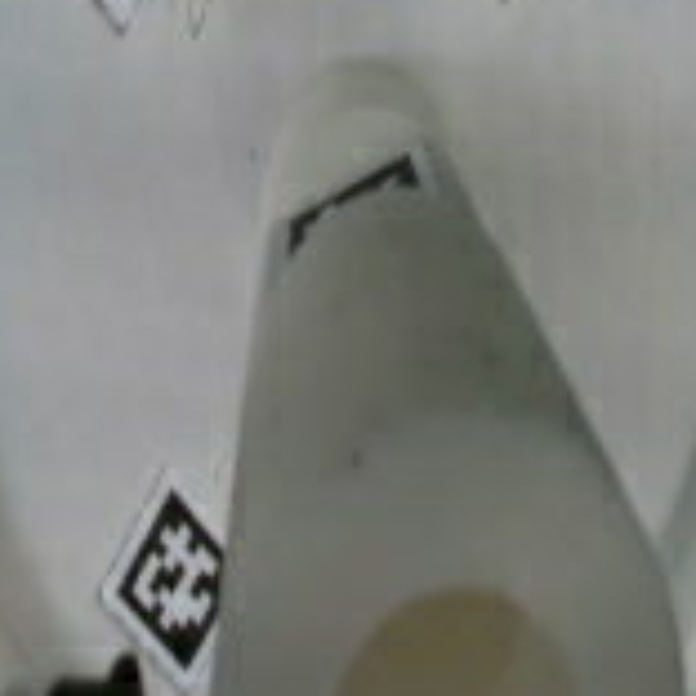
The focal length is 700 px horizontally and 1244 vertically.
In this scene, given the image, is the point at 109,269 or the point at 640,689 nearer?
the point at 640,689

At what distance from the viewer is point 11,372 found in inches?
5.94

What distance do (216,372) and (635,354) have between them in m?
0.096

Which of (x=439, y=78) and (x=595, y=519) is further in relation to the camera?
(x=439, y=78)

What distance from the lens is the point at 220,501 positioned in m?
0.162

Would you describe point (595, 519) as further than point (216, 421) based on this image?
No

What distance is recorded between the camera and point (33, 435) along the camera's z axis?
154 millimetres

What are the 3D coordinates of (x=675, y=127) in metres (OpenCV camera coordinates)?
(0.072, -0.027, 0.151)

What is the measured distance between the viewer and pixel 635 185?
0.502 ft

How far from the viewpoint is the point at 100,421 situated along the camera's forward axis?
0.155 m

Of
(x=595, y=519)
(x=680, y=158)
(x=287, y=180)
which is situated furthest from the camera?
(x=680, y=158)

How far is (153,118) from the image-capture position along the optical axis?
14.2cm

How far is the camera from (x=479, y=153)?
0.489ft

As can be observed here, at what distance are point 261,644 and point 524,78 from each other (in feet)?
0.358

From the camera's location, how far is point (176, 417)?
157 mm

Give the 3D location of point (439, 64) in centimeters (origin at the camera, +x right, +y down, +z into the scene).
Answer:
(1.9, -3.3, 14.4)

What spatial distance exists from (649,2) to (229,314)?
0.315 feet

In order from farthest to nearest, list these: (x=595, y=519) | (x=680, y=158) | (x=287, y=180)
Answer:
(x=680, y=158) → (x=287, y=180) → (x=595, y=519)

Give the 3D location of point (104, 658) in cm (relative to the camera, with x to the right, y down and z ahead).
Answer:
(-5.6, 4.0, 16.8)

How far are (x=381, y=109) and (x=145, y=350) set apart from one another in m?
0.059

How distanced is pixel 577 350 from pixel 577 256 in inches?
0.51

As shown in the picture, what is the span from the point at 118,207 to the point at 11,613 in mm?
58

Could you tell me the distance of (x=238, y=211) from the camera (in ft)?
0.484
